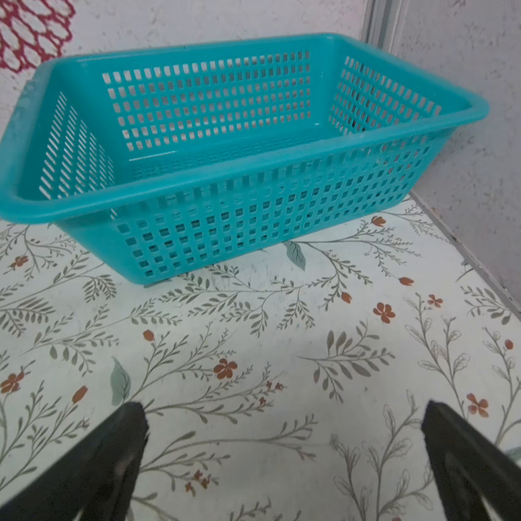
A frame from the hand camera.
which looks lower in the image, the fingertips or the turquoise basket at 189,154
In the image, the fingertips appear lower than the turquoise basket at 189,154.
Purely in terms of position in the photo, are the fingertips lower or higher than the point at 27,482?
The fingertips are higher in the photo.
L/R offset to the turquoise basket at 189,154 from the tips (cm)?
To be in line with the turquoise basket at 189,154, the fingertips should slide 12.0 cm to the left.
